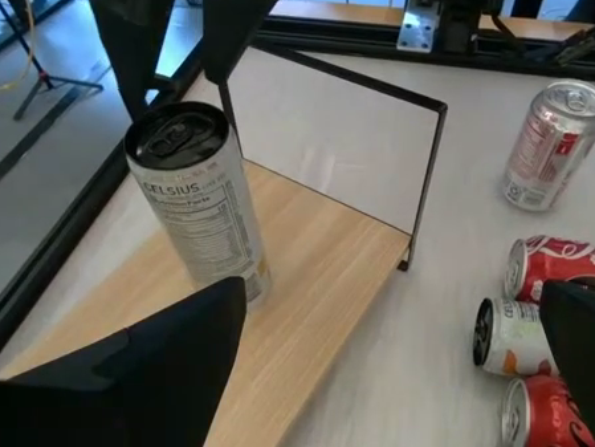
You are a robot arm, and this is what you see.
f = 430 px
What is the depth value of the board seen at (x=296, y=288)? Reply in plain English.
In camera coordinates, the board seen at (x=296, y=288) has a depth of 13.5 inches.
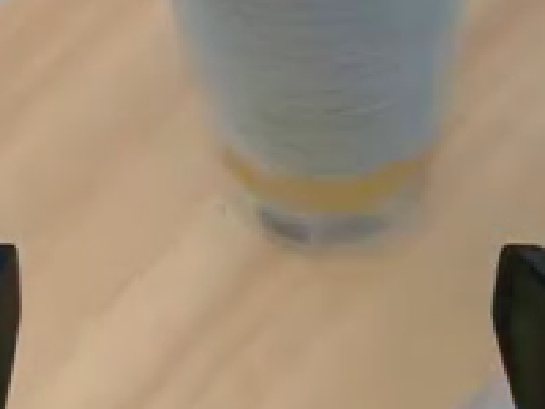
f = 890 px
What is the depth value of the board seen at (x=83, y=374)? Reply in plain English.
In camera coordinates, the board seen at (x=83, y=374) has a depth of 9.4 inches.
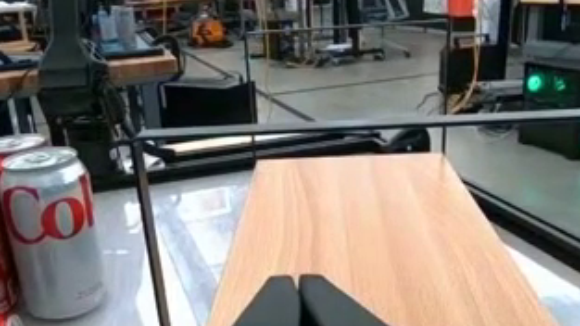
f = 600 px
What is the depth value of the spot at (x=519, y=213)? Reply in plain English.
In camera coordinates, the spot at (x=519, y=213) has a depth of 22.5 inches.
